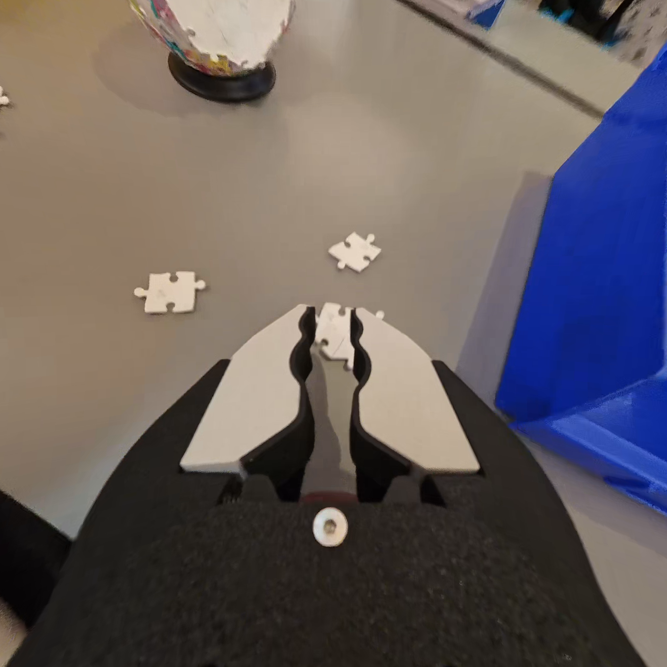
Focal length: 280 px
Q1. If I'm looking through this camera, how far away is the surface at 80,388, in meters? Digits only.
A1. 0.153

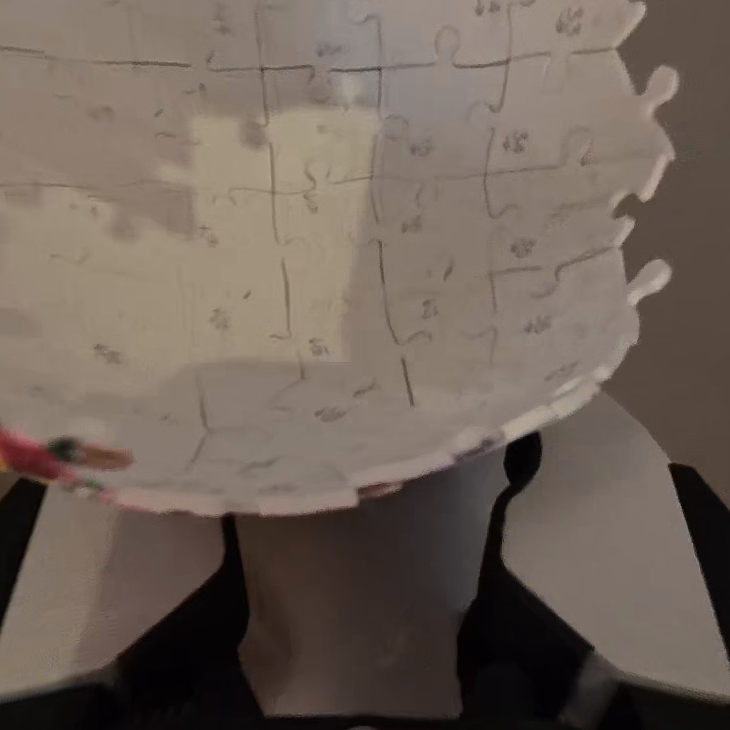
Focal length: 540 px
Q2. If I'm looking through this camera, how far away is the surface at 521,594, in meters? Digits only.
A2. 0.066

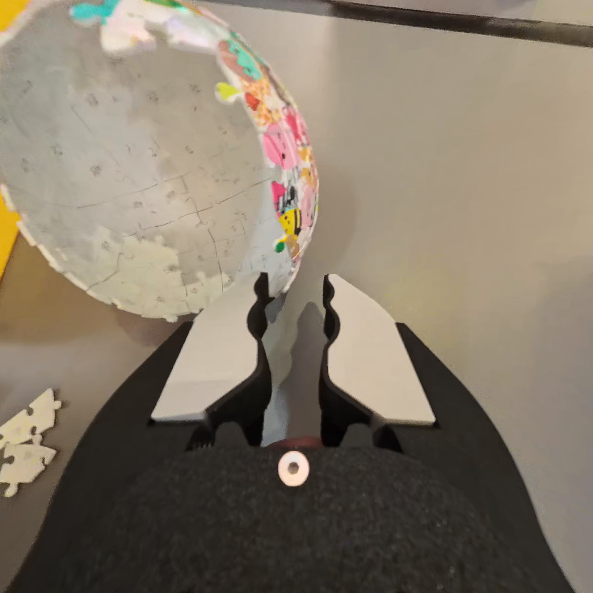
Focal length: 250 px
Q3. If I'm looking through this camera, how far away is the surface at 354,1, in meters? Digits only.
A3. 0.247

